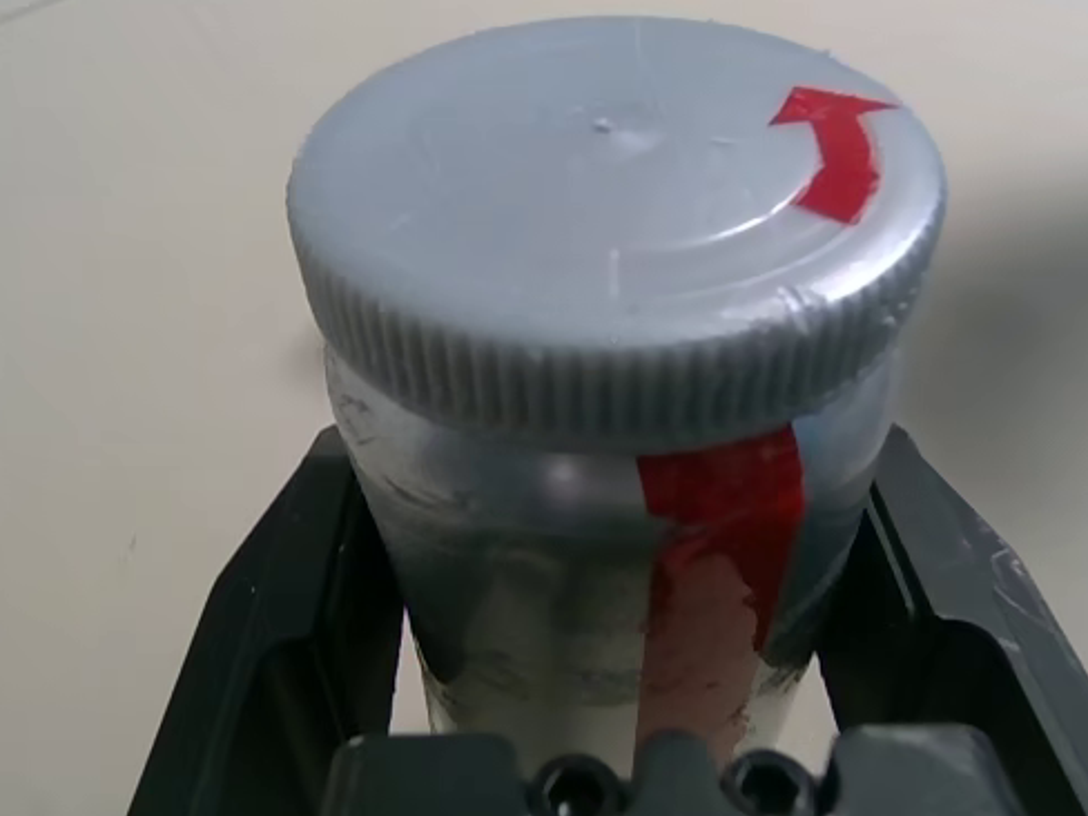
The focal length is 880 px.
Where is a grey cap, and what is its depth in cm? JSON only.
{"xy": [609, 232], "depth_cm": 6.3}
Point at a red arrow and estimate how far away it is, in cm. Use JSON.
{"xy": [837, 192], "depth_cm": 6.6}
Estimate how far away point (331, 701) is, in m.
0.081
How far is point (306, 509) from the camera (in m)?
0.091
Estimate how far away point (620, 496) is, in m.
0.064
